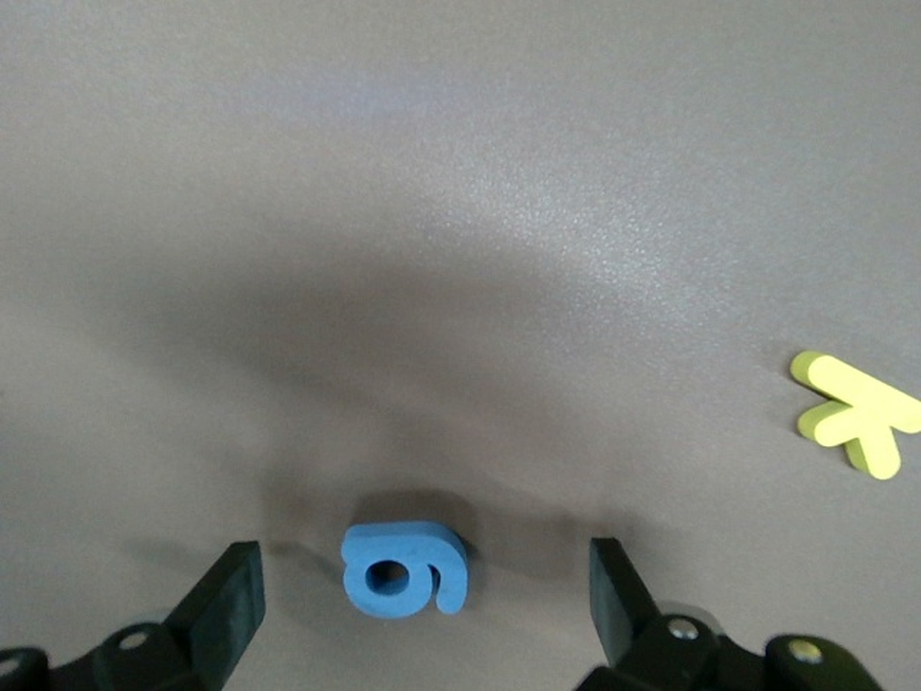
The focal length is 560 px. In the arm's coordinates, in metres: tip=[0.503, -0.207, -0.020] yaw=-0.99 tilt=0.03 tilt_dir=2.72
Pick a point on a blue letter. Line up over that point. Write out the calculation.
Blue letter: at (405, 566)
Spot straight below the gripper: (427, 550)
Error right in the image ~ -0.005 m
Error up in the image ~ 0.001 m
Image right, in the arm's axes = (cos(yaw), sin(yaw)) = (cos(-0.99), sin(-0.99)) = (0.549, -0.836)
Image up, in the arm's axes = (-sin(yaw), cos(yaw)) = (0.836, 0.549)
Move = error right * image right + error up * image up = -0.005 * (0.549, -0.836) + 0.001 * (0.836, 0.549) = (-0.002, 0.005) m
Target = tip + move = (0.503, -0.207) + (-0.002, 0.005) = (0.501, -0.202) m
Distance to move = sqrt((-0.002)**2 + 0.005**2) = 0.005 m
Lined up to begin with (within 0.02 m)? 0.005 < 0.02, so yes
